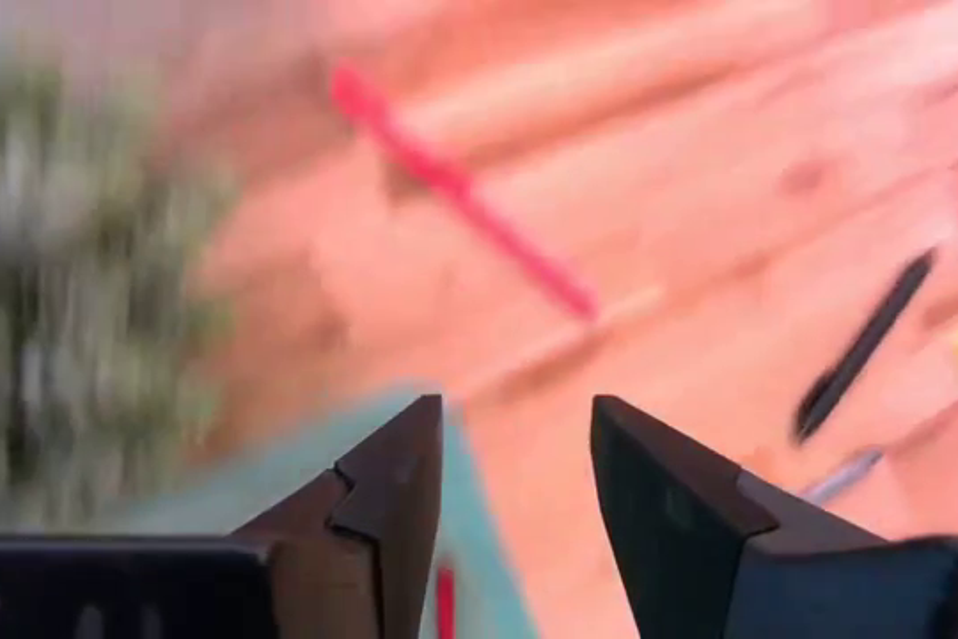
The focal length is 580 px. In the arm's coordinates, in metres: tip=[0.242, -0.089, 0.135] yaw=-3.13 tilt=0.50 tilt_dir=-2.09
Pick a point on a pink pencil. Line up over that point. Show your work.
Pink pencil: pixel (361, 103)
Spot straight below the gripper: (407, 393)
Offset right in the picture ≈ -0.022 m
Offset up in the picture ≈ 0.130 m
Picture right, in the arm's axes = (cos(yaw), sin(yaw)) = (cos(-3.13), sin(-3.13)) = (-1.000, -0.012)
Picture up, in the arm's axes = (-sin(yaw), cos(yaw)) = (0.012, -1.000)
Move = offset right · picture right + offset up · picture up = -0.022 · (-1.000, -0.012) + 0.130 · (0.012, -1.000) = (0.024, -0.130) m
Target = tip + move = (0.242, -0.089) + (0.024, -0.130) = (0.266, -0.219) m
Length of the move = √(0.024² + (-0.130)²) = 0.132 m
Lined up already (within 0.02 m)? 0.132 ≥ 0.02, so no
